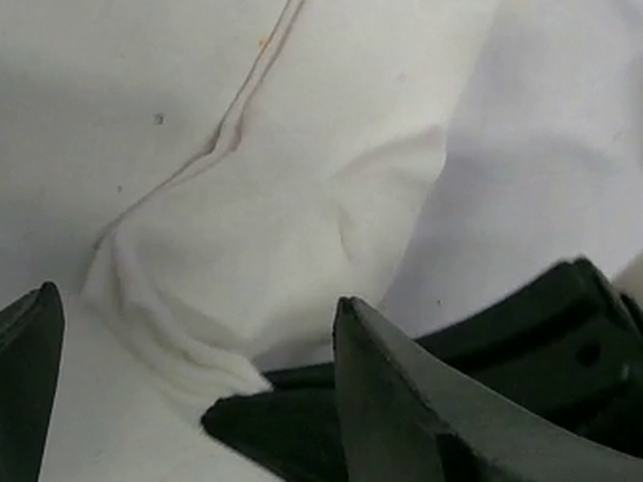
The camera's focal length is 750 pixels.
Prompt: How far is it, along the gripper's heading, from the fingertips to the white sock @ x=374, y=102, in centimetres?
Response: 13 cm.

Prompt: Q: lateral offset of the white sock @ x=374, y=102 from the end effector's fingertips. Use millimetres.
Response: Right: 58 mm.

